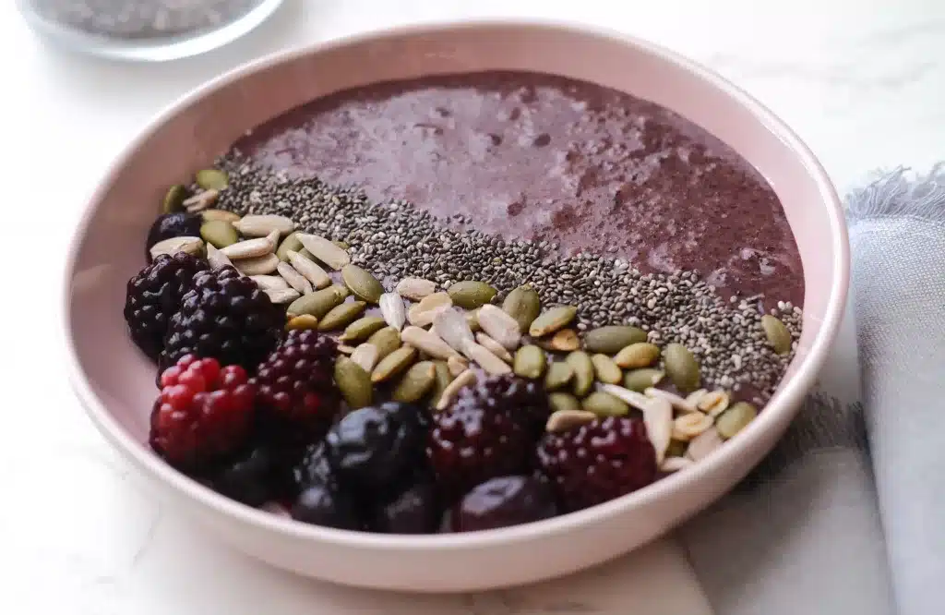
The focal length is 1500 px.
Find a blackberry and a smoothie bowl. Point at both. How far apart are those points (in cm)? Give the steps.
Blackberry: at (224, 320), depth ≈ 29.0 cm
Smoothie bowl: at (451, 300), depth ≈ 30.4 cm
Difference in the image plane ≈ 4.4 cm
Depth difference = 30.4 - 29.0 = 1.4 cm
Straight-line distance = √(difference in the image plane² + depth difference²) = √(4.4² + 1.4²) = 4.6 cm
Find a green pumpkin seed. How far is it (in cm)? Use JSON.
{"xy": [613, 338], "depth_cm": 29.2}
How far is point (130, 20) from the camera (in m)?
0.389
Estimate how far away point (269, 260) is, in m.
0.316
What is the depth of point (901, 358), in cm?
28.8
